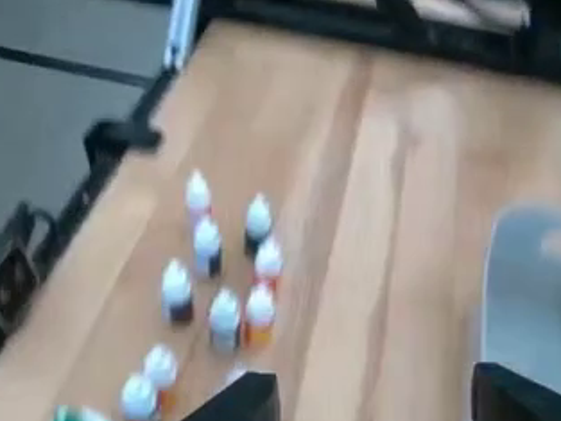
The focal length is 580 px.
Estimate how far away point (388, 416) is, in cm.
35.6
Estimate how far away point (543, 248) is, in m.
0.391
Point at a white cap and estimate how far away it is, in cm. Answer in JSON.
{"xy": [137, 396], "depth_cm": 30.4}
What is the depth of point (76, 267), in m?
0.401
